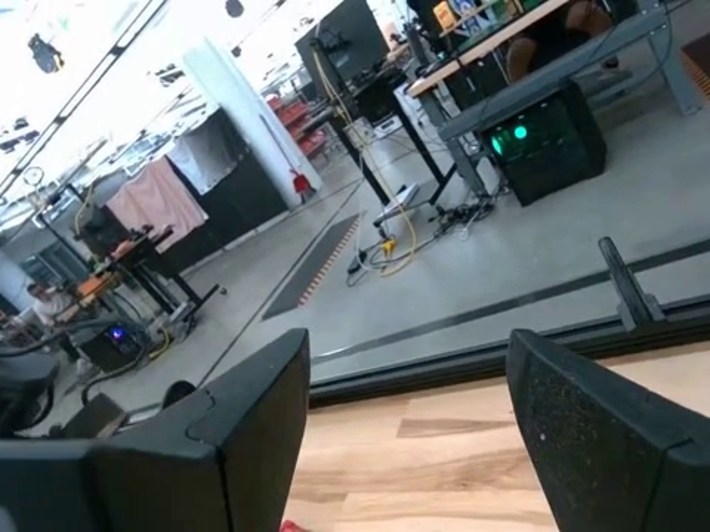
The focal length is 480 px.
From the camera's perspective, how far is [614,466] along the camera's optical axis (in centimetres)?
6.4

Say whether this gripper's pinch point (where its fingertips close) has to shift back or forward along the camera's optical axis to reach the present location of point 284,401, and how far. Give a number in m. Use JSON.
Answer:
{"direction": "back", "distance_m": 0.025}

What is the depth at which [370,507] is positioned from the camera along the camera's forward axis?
1.135 feet

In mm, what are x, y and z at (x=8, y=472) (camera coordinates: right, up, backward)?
(-25, -15, -34)

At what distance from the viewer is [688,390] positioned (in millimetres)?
274

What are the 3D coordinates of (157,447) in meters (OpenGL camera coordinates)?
(-0.024, -0.022, -0.057)

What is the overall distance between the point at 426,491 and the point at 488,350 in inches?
4.73

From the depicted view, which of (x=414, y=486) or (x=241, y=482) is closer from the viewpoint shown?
(x=241, y=482)

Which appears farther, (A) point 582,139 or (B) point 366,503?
(A) point 582,139

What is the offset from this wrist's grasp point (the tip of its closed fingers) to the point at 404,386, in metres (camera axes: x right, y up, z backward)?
(0.032, -0.091, -0.325)

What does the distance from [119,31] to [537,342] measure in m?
5.335

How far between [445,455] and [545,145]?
9.289 feet

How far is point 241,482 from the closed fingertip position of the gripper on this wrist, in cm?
5.3

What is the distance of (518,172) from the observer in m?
2.973

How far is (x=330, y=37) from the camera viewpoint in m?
2.652

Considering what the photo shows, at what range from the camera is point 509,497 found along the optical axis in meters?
0.287

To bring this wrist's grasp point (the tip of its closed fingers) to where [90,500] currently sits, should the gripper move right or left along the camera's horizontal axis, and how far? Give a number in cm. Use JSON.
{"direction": "left", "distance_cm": 3.4}

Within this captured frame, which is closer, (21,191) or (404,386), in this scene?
(404,386)

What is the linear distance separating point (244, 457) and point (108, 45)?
532.3cm

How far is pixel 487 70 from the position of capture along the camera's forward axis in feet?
9.446

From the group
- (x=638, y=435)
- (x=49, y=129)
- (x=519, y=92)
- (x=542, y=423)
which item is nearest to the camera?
(x=638, y=435)

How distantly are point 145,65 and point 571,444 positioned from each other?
5319 mm

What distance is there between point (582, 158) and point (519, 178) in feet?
1.245

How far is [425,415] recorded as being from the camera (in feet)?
1.293

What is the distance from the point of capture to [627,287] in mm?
324

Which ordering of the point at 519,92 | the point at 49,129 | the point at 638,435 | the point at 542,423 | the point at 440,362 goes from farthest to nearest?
the point at 49,129, the point at 519,92, the point at 440,362, the point at 542,423, the point at 638,435

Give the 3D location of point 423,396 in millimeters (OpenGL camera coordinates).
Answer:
(61, -115, -416)
